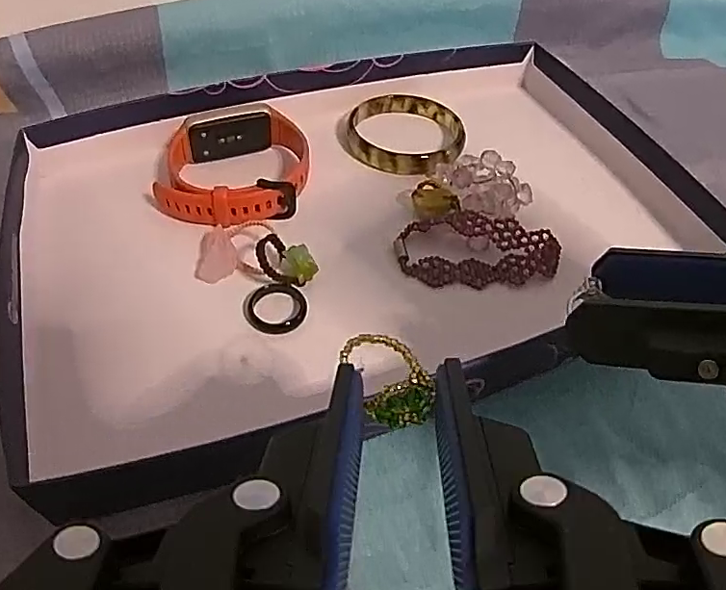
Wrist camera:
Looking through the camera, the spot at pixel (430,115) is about 31.4 centimeters away.
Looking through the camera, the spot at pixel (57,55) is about 29.4 centimeters away.
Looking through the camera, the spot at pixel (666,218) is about 26.9 centimeters away.
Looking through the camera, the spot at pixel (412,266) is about 24.1 centimeters away.
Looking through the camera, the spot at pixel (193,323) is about 21.7 centimeters away.
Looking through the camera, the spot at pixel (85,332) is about 21.0 centimeters away.
